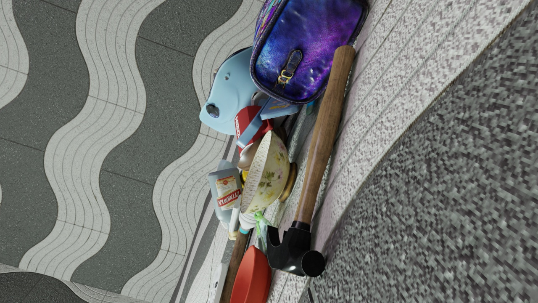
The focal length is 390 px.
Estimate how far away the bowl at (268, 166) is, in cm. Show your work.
Edges: (273, 130), (244, 213)
Real size ≈ 14.7 cm
Size in pixels = √((273 - 244)² + (213 - 130)²) = 88 px
Distance = focal length × real size / size in pixels = 390 × 14.7 / 88 = 65.1 cm
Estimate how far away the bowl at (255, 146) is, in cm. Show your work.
Edges: (238, 166), (285, 129)
Real size ≈ 11.7 cm
Size in pixels = √((285 - 238)² + (166 - 129)²) = 60 px
Distance = focal length × real size / size in pixels = 390 × 11.7 / 60 = 76.0 cm
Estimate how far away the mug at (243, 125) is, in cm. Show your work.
Edges: (238, 150), (273, 121)
Real size ≈ 10.0 cm
Size in pixels = √((273 - 238)² + (150 - 121)²) = 45 px
Distance = focal length × real size / size in pixels = 390 × 10.0 / 45 = 86.7 cm
